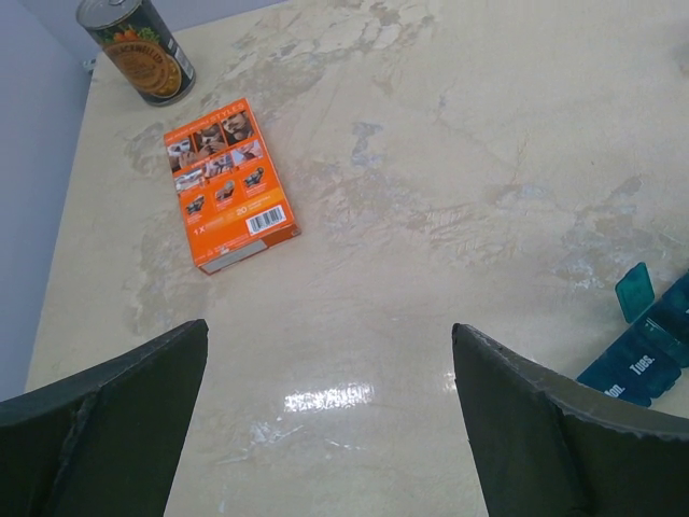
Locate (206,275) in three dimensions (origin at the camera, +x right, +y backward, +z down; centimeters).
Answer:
(-13.8, -39.7, 1.3)

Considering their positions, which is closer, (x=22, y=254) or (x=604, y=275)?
(x=604, y=275)

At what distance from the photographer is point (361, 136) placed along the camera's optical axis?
16.89 inches

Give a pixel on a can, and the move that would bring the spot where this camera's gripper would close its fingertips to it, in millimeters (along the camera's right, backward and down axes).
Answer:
(138, 49), offset (-218, -292, -250)

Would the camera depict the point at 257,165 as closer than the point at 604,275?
No

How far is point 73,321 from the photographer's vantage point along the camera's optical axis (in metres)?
0.406

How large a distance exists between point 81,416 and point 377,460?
264mm

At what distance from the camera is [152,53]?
0.450 metres

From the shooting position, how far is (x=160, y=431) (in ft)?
0.363

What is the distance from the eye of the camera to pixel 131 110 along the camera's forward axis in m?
0.517

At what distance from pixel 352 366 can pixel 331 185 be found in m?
0.176

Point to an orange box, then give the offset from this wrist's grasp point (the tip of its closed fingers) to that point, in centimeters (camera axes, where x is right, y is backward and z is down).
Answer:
(227,183), offset (-11.2, -25.7, -10.0)

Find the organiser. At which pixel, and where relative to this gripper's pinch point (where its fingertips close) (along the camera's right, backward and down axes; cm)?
(647, 345), offset (20.8, -13.1, 3.2)

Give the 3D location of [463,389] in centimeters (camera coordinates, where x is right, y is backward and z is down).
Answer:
(3.6, -13.3, 4.0)

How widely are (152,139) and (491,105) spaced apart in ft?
1.248

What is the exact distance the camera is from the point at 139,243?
42.9 centimetres

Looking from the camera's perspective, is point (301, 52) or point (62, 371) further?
point (301, 52)

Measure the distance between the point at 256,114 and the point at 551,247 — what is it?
337mm

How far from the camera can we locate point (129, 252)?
0.427 m

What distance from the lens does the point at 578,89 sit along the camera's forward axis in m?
0.401
